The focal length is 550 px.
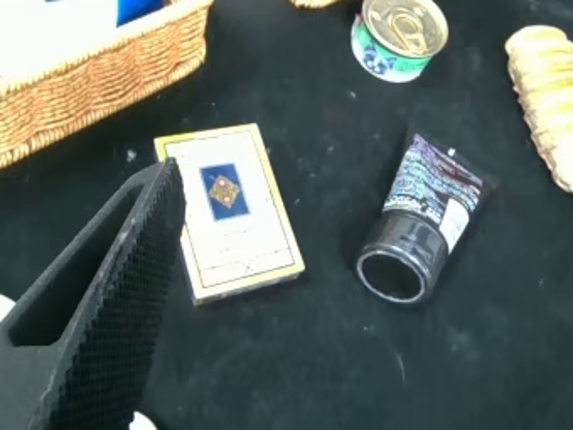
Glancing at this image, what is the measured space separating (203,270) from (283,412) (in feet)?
0.275

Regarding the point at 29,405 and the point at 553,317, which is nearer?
the point at 29,405

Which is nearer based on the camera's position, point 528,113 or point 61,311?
point 61,311

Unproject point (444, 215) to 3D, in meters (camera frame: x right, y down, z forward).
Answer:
(0.094, 0.000, 0.317)

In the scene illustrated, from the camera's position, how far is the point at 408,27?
1.206ft

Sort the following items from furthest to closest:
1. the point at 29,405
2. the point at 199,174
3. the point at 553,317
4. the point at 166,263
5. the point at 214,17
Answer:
the point at 214,17 → the point at 553,317 → the point at 199,174 → the point at 166,263 → the point at 29,405

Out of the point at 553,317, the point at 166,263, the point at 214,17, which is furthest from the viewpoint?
the point at 214,17

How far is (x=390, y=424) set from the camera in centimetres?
29.2

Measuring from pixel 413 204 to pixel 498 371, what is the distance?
0.370 feet

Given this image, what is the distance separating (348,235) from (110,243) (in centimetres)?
24.7

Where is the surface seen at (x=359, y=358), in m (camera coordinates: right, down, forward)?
(0.042, 0.080, 0.308)

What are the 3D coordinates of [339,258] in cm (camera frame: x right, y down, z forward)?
(3.3, 2.6, 33.0)

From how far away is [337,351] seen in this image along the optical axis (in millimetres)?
307

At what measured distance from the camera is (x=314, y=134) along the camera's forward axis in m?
0.356

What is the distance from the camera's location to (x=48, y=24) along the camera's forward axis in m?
0.310

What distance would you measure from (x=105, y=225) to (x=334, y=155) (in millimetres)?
264

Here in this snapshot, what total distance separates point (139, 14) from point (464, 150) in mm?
236

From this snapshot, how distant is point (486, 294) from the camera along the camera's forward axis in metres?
0.340

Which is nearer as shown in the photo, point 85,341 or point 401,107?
point 85,341

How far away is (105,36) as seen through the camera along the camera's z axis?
280 mm

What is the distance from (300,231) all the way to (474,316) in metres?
0.120

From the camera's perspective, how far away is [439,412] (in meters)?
0.301

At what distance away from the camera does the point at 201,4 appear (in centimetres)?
30.3
